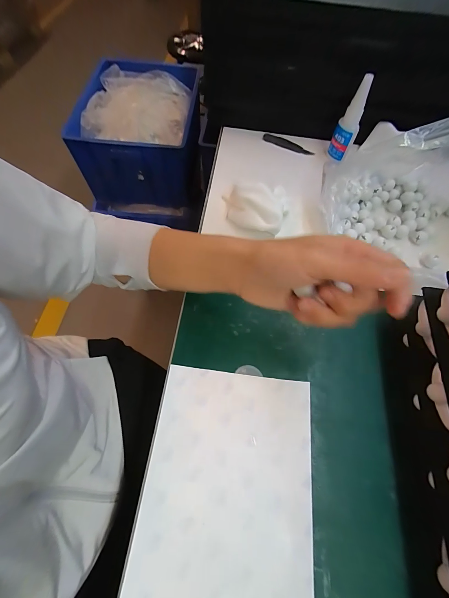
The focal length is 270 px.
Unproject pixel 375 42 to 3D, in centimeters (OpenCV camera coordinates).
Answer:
(19.0, -32.3, 33.6)

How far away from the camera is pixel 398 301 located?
0.547 feet

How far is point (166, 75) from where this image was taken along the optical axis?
41.13 inches

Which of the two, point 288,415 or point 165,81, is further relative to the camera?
point 165,81

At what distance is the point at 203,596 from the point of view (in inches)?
7.46

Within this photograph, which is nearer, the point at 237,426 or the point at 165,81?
the point at 237,426

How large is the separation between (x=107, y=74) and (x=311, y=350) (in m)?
1.27

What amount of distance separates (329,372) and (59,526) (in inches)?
12.85

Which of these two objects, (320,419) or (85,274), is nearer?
(320,419)

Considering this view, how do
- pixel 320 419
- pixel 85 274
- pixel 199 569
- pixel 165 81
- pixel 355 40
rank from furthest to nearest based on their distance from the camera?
pixel 165 81, pixel 355 40, pixel 85 274, pixel 320 419, pixel 199 569

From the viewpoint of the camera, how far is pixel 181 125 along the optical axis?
99.0 centimetres

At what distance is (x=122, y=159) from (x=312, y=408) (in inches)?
38.07

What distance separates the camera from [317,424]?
9.69 inches

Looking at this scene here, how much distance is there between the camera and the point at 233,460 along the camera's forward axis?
8.99 inches

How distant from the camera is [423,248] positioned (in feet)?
1.16

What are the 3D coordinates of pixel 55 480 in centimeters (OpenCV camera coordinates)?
(-18.0, 19.3, 28.3)

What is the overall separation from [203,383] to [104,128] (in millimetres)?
1070

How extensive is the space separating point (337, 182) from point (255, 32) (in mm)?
204

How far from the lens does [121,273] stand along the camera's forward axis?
0.27m

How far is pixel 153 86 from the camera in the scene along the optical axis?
3.456 feet

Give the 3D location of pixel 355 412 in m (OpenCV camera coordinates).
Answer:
(0.124, 0.108, 0.254)

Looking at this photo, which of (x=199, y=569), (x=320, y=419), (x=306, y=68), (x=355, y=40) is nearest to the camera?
(x=199, y=569)

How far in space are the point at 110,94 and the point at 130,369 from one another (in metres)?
1.09
